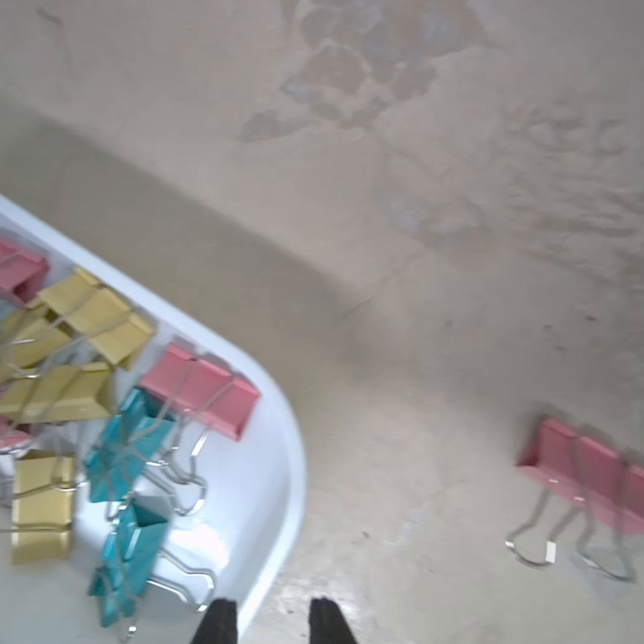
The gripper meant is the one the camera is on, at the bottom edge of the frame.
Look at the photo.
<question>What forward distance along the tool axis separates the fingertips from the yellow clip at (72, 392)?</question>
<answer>12.7 centimetres</answer>
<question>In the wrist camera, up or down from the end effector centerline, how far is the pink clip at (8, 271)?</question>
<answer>up: 3.5 centimetres</answer>
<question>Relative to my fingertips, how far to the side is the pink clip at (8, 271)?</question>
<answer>left: 13.8 centimetres</answer>
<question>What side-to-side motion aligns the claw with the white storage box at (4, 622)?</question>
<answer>left: 12.2 centimetres</answer>
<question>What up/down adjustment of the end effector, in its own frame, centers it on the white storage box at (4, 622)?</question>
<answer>down: 9.0 centimetres</answer>
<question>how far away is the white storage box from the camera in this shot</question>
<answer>19.5 centimetres</answer>
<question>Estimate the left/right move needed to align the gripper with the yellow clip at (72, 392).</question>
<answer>left: 10.1 centimetres</answer>
